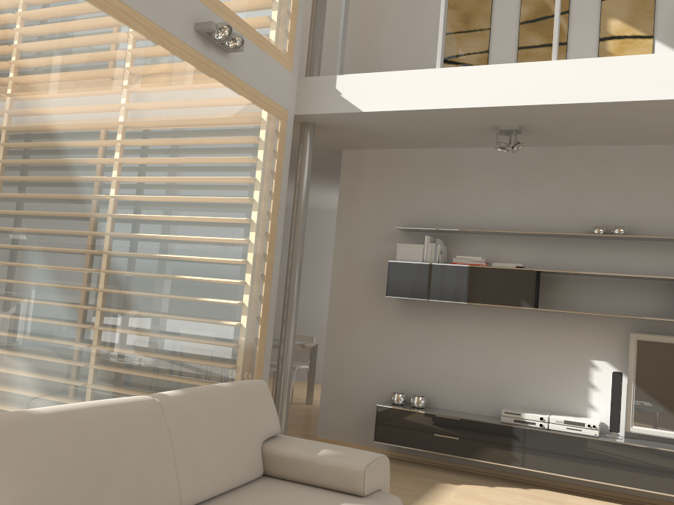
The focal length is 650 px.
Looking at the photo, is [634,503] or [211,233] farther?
[634,503]

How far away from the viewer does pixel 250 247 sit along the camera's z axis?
182 inches

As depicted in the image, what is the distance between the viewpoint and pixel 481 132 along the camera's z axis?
16.9 ft

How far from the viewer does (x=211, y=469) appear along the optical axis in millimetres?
2652

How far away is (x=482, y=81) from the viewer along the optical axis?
14.9ft

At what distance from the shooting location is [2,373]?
2798mm

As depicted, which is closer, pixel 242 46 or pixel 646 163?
pixel 242 46

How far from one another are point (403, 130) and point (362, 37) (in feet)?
4.60

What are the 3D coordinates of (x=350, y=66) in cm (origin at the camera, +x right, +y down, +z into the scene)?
(13, -177, 619)

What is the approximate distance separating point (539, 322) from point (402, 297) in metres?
1.11

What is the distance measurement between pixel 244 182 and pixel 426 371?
232 centimetres

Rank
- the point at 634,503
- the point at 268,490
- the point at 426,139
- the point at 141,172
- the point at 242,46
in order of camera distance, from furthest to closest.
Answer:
the point at 426,139
the point at 634,503
the point at 242,46
the point at 141,172
the point at 268,490

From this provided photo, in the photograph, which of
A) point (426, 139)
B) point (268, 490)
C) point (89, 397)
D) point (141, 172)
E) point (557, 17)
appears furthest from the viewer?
point (426, 139)

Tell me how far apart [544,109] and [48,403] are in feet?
11.6

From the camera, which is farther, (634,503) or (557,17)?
(634,503)

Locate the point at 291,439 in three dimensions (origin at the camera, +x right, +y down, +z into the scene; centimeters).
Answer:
(-22, 92, 322)

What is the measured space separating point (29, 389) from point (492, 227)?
381 centimetres

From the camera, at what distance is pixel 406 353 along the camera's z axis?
568 centimetres

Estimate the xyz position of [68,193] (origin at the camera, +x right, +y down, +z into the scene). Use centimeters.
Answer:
(-127, -28, 308)

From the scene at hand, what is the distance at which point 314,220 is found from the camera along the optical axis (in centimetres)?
1042

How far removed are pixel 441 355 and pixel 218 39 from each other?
313 cm

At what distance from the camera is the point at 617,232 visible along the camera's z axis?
16.3ft

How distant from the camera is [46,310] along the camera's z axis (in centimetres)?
300
